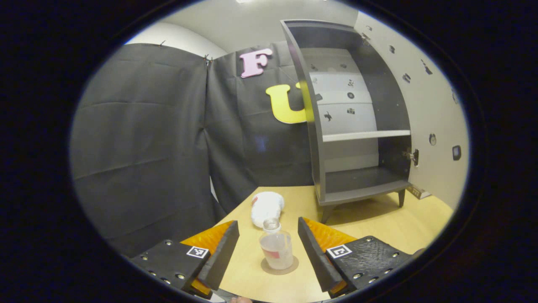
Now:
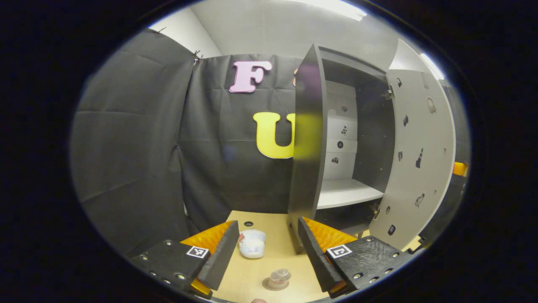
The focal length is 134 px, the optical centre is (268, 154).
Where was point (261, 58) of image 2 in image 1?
[261, 47]
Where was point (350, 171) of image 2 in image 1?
[372, 120]
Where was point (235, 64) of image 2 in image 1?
[241, 56]
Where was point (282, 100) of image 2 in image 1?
[289, 74]
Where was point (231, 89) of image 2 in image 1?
[242, 75]
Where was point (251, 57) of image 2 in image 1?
[252, 49]
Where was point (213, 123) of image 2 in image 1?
[232, 103]
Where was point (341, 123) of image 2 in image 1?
[345, 78]
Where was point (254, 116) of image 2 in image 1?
[267, 91]
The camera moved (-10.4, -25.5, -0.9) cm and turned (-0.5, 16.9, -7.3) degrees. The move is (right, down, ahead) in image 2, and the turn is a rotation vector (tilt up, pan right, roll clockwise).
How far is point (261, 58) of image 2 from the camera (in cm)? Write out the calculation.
In image 1: (261, 47)
Lens distortion: too large to triangulate
Estimated depth ≈ 82.9 cm
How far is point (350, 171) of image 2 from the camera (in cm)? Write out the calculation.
In image 1: (372, 120)
Lens distortion: too large to triangulate
Estimated depth ≈ 71.5 cm
